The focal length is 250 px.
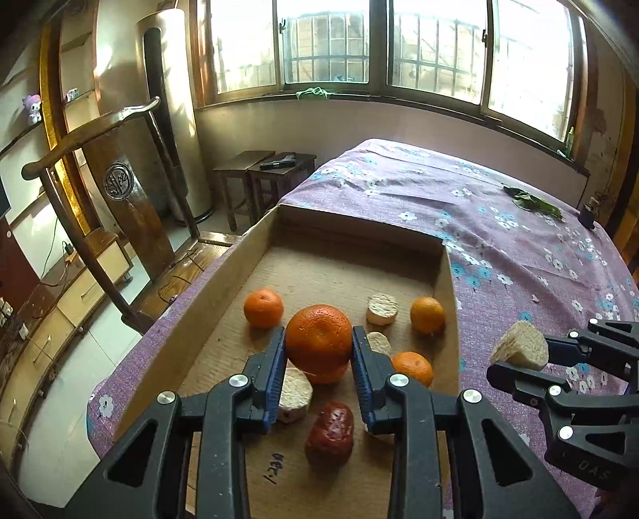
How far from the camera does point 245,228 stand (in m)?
1.67

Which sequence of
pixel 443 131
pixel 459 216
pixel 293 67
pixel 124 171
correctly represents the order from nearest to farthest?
1. pixel 459 216
2. pixel 124 171
3. pixel 443 131
4. pixel 293 67

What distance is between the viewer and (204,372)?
17.1 centimetres

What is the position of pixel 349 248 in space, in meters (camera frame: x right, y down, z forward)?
(0.036, -0.025, 0.287)

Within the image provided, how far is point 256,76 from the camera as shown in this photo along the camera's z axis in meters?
1.34

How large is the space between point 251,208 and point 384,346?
57.03 inches

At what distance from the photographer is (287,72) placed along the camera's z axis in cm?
124.6

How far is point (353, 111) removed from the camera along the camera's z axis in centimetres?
114.5

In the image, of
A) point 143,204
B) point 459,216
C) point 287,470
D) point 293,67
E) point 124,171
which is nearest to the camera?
point 287,470

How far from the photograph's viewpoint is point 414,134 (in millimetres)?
1104

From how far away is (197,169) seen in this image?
157.2 centimetres

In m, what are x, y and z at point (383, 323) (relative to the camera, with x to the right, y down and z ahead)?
(0.057, 0.047, 0.206)

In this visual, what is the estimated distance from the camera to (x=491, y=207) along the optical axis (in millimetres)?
397

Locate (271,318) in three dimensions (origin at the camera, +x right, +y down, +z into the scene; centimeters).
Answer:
(-3.9, 4.0, 19.5)

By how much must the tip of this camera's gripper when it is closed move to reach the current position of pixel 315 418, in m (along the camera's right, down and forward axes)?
(-0.002, 0.071, 0.021)

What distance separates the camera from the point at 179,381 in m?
0.16

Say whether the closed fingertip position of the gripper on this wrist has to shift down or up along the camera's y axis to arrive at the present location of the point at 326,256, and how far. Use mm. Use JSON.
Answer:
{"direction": "up", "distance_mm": 49}

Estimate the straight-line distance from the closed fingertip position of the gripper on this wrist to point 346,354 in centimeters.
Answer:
2.8

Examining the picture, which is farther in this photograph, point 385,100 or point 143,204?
point 385,100

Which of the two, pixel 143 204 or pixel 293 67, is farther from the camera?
pixel 293 67

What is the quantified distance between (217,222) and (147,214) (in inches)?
49.44

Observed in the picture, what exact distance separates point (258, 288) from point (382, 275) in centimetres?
13.1

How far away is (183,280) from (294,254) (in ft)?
1.64

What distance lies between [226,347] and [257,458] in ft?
0.32

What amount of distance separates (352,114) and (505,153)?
2.882 feet

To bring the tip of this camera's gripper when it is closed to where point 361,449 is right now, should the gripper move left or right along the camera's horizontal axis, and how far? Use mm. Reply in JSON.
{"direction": "right", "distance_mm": 29}

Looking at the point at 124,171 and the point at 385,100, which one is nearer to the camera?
the point at 124,171
